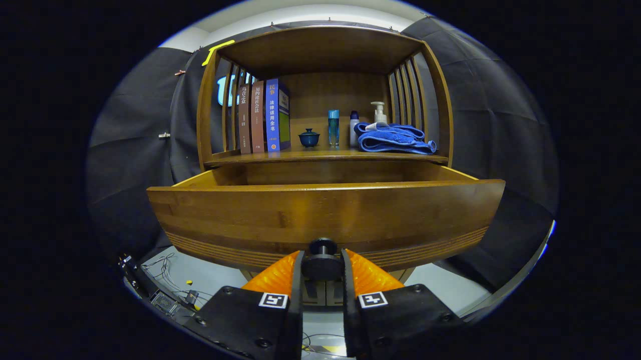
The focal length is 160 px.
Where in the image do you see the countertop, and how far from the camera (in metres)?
[325,156], 0.276 metres

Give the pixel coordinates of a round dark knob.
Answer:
(322,260)

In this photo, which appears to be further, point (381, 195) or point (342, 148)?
point (342, 148)

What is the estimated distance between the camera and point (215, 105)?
2.571 ft

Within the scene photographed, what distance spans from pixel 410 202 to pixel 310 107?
56.9cm

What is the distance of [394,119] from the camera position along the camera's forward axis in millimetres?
539

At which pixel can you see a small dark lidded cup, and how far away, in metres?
(308, 137), 0.498 metres

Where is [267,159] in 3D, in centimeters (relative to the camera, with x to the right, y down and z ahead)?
(-10.6, -5.7, 28.5)

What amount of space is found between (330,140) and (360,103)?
22.9 centimetres

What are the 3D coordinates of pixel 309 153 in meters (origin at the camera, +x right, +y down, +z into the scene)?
(-0.031, -0.077, 0.327)

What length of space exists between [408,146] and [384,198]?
240 millimetres

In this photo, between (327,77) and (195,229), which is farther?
(327,77)

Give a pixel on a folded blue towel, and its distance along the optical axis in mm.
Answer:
[392, 138], 316 mm

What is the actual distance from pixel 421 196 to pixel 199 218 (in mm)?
259

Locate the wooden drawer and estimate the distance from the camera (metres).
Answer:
(325,212), 0.156 metres

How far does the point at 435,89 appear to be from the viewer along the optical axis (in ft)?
0.797

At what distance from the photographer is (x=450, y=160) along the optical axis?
0.271 meters

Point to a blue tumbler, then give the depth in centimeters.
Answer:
[333,128], 50.4 centimeters

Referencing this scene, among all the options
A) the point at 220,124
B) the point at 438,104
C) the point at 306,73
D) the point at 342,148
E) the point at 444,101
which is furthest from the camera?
the point at 220,124

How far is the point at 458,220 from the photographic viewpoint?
0.521 ft

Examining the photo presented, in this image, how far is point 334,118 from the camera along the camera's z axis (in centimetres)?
48.3

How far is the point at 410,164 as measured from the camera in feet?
1.199

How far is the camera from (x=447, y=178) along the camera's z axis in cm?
24.3
